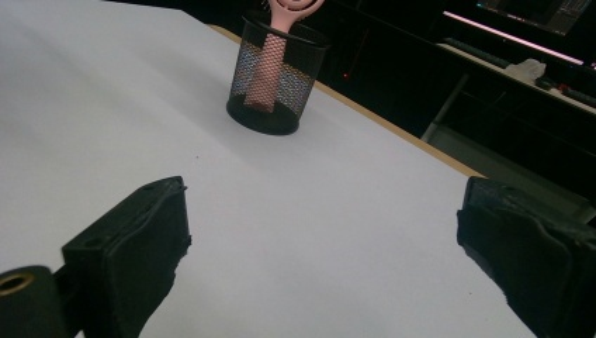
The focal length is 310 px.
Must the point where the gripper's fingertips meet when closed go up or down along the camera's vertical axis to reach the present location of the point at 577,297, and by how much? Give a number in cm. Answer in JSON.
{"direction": "down", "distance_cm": 1.8}

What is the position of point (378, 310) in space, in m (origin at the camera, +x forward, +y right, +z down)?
(0.182, 0.049, 0.085)

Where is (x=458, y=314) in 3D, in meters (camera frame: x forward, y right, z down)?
(0.199, 0.106, 0.096)

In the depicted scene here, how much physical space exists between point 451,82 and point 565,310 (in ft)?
5.585

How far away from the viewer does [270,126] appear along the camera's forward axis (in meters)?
0.311

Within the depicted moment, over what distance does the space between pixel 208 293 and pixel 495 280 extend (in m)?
0.129

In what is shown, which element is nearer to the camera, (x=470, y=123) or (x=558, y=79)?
(x=558, y=79)

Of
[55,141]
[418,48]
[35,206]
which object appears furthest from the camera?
[418,48]

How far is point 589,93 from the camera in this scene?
4.188ft

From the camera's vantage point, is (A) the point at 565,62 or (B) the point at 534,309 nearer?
(B) the point at 534,309

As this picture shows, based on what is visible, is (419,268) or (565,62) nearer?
(419,268)

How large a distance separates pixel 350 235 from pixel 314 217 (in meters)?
0.030

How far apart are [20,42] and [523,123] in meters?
1.838

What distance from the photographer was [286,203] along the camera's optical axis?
234 mm

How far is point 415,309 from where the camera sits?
19.2 centimetres

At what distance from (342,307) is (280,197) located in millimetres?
93

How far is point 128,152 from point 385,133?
326 millimetres

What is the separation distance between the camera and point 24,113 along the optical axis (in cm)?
22.3

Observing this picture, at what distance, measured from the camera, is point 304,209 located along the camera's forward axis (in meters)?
0.236

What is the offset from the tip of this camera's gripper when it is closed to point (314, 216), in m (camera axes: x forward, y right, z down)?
(0.120, 0.004, 0.029)

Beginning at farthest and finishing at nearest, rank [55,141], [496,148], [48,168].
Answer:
[496,148]
[55,141]
[48,168]

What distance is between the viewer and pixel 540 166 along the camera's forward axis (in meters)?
1.500

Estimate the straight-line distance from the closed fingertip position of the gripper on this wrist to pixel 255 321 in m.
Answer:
0.086

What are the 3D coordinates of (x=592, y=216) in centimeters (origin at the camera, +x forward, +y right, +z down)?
(132.6, 128.7, 20.6)

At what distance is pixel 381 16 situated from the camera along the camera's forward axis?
1651mm

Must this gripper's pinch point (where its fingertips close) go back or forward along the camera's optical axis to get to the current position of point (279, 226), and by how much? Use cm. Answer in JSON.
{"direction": "forward", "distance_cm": 10.0}

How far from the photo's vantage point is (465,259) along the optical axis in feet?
0.822
